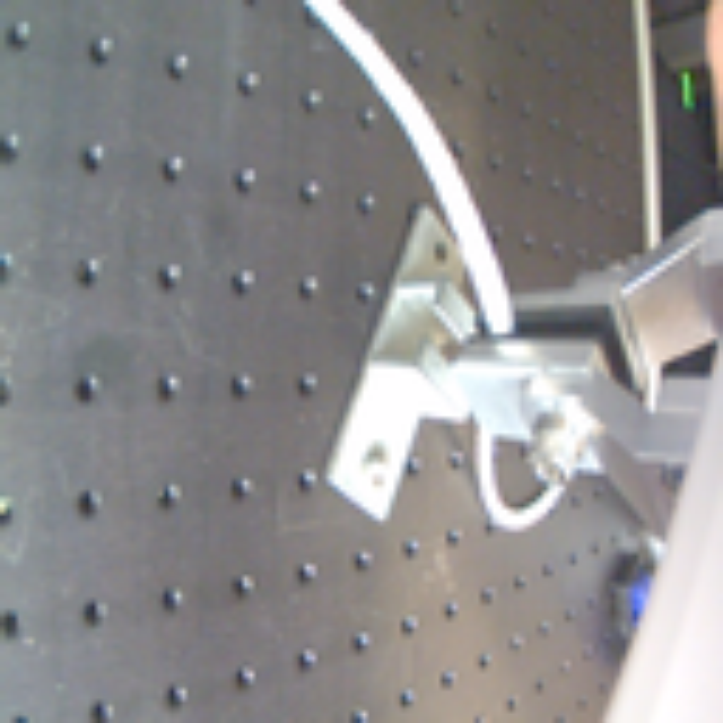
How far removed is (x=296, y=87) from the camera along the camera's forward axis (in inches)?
7.52

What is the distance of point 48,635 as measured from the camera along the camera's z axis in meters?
0.145

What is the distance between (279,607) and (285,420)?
0.046 meters

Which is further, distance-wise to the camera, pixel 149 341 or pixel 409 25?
pixel 409 25

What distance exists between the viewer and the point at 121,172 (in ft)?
0.514

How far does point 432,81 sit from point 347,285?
7.6 cm

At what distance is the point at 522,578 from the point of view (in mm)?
273

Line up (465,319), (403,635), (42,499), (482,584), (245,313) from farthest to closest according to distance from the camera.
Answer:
(482,584) > (403,635) > (465,319) > (245,313) > (42,499)

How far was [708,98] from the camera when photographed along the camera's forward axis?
137.0 cm

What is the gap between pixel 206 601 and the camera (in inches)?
6.89

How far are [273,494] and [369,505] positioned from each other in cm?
3.8

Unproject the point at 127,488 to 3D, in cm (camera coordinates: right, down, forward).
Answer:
(-6.5, 2.6, 16.0)

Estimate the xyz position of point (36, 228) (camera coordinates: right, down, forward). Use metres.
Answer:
(-0.085, -0.027, 0.143)

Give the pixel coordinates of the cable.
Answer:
(426, 144)

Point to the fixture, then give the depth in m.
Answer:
[403, 353], 0.199 m

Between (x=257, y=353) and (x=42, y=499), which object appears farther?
(x=257, y=353)

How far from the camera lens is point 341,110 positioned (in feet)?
0.663

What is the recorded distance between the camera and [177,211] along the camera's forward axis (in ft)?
0.549

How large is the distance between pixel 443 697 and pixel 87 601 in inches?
6.02
